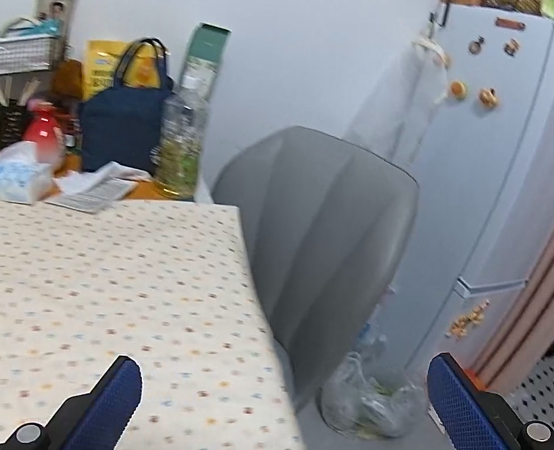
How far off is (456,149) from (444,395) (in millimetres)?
1095

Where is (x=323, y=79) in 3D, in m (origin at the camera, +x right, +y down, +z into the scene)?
(0.148, -0.478, 1.105)

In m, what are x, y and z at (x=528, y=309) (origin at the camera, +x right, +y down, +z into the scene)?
(0.990, 0.310, 1.137)

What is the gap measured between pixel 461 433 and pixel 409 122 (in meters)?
1.250

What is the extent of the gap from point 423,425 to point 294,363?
811mm

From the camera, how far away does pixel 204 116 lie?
646 mm

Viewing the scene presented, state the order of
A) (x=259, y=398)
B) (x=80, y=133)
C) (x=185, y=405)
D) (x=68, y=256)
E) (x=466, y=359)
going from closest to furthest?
(x=185, y=405), (x=259, y=398), (x=68, y=256), (x=80, y=133), (x=466, y=359)

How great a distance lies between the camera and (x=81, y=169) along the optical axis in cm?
68.2

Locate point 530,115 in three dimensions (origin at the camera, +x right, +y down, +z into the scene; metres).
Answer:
(0.682, -0.317, 0.772)

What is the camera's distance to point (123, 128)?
0.665 meters

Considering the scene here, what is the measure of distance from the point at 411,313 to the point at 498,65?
88.2cm

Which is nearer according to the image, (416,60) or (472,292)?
(472,292)

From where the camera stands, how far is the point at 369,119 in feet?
3.931

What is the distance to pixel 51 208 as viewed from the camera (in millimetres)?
537

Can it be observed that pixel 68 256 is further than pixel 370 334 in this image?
No

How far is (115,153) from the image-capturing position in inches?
26.77

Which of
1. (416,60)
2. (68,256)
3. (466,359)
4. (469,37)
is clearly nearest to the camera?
(68,256)

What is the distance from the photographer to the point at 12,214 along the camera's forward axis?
19.38 inches

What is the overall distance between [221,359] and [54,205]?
421mm

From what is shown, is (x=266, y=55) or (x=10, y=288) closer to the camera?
(x=10, y=288)

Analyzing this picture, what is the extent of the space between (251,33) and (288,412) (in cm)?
99.8

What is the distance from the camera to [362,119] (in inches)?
47.18

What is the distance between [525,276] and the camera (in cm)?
112.0
